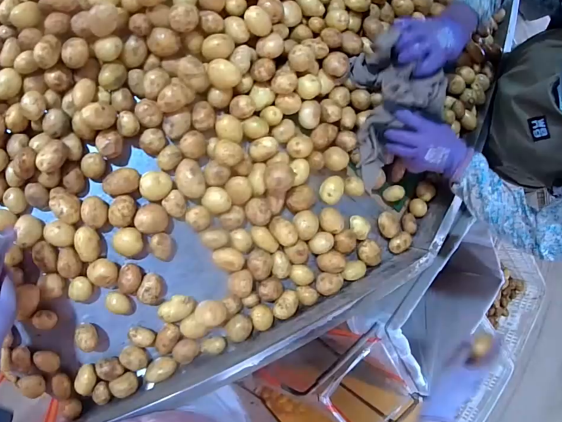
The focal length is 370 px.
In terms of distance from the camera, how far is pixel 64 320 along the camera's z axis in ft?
1.549

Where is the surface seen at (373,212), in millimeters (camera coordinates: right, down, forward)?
(166, 0, 643)

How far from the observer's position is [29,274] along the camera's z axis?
17.40 inches

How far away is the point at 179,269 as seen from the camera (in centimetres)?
53.9

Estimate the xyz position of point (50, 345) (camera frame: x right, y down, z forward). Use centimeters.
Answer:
(-35.6, 20.9, 46.2)

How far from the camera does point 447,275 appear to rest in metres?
1.115

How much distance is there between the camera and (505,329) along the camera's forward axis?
131.1 cm

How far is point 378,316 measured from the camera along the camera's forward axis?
784mm

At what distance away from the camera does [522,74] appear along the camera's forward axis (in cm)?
51.3

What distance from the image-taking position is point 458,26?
1.561 feet

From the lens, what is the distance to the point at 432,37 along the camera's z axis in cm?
47.3

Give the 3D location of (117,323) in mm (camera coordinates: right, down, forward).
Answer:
(-255, 177, 517)
